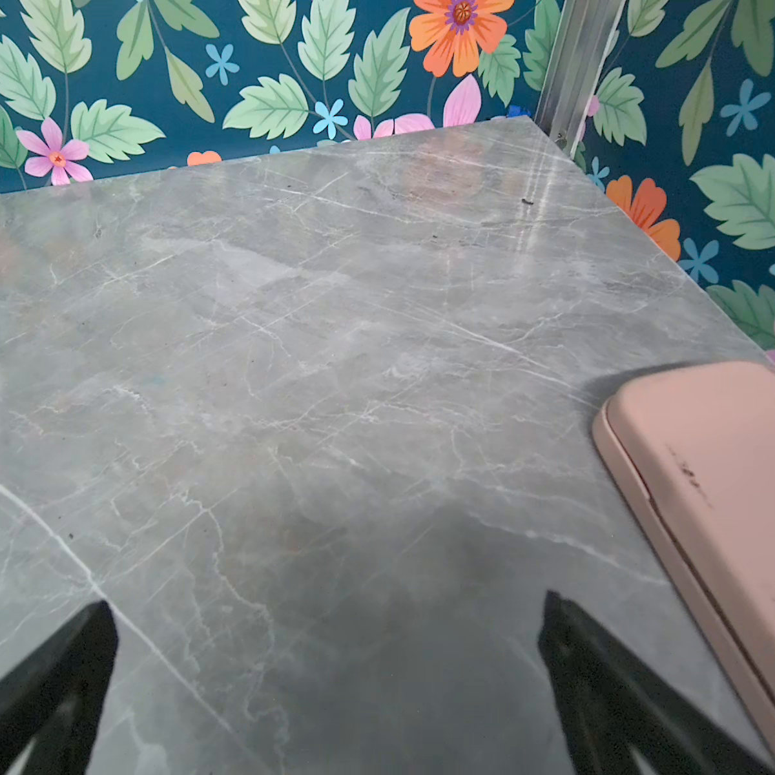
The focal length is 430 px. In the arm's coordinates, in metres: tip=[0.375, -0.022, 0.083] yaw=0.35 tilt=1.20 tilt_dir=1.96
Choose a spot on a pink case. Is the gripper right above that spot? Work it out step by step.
Pink case: at (752, 502)
Where the gripper would land: (343, 683)
Error right in the image ~ 0.139 m
Error up in the image ~ 0.041 m
Image right, in the arm's axes = (cos(yaw), sin(yaw)) = (cos(0.35), sin(0.35)) = (0.939, 0.343)
Image up, in the arm's axes = (-sin(yaw), cos(yaw)) = (-0.343, 0.939)
Move = error right * image right + error up * image up = 0.139 * (0.939, 0.343) + 0.041 * (-0.343, 0.939) = (0.116, 0.086) m
New position = tip + move = (0.375, -0.022) + (0.116, 0.086) = (0.491, 0.064) m
Distance to move = sqrt(0.116**2 + 0.086**2) = 0.144 m
Lined up (within 0.02 m)? 0.144 >= 0.02, so no
